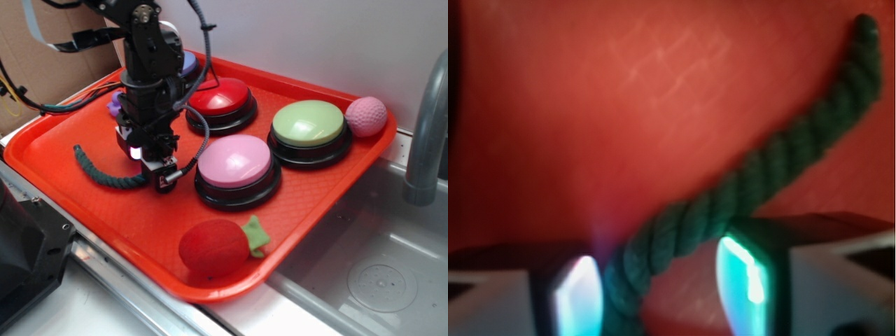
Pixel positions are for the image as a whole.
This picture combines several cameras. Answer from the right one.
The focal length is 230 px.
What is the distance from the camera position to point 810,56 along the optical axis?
0.080m

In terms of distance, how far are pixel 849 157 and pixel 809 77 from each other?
0.113ft

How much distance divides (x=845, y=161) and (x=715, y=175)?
0.052m

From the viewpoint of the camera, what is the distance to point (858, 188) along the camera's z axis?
0.087m

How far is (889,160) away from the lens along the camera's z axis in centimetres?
8.7

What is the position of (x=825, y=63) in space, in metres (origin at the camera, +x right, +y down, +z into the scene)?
(0.061, -0.040, 0.081)

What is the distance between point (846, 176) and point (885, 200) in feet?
0.092

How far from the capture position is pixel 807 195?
84mm

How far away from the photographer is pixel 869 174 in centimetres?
8.7

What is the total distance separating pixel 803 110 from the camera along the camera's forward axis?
8.2 cm

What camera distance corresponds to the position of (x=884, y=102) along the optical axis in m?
0.082

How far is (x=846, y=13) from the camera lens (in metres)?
0.077

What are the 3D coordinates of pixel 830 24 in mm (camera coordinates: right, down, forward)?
(63, -55, 78)

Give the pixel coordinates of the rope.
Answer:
(749, 176)

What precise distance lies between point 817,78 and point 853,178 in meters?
0.042
